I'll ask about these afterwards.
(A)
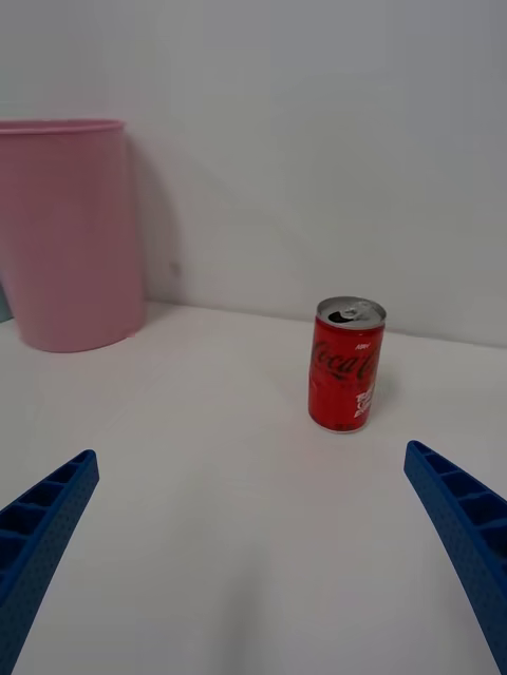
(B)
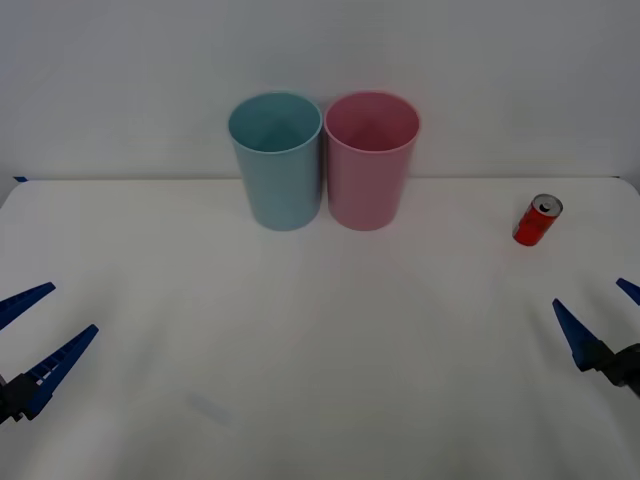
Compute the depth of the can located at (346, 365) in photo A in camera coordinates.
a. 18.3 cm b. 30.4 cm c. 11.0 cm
b
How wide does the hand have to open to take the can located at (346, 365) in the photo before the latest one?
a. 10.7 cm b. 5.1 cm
b
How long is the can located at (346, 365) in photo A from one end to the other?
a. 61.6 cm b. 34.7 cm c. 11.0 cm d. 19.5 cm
c
